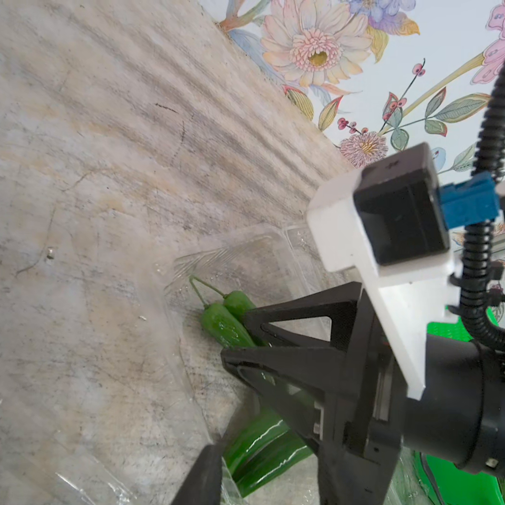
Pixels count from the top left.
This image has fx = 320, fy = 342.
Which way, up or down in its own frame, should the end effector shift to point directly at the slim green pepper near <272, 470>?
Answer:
Down.
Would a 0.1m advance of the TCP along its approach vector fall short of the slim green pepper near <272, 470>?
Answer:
No.
